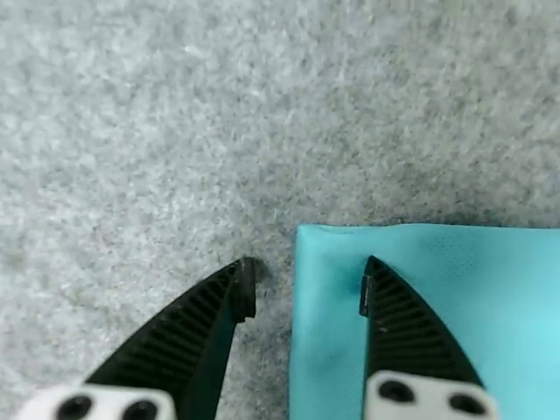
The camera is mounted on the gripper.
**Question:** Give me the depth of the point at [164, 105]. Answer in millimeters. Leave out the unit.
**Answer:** 106

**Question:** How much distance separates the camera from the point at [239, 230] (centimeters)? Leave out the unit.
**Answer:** 11.8

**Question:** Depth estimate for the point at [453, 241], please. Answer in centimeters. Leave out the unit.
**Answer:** 11.9

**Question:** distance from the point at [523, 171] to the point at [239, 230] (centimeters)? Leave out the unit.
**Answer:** 8.6

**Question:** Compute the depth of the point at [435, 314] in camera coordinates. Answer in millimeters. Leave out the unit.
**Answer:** 96

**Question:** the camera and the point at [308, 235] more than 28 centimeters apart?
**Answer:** no

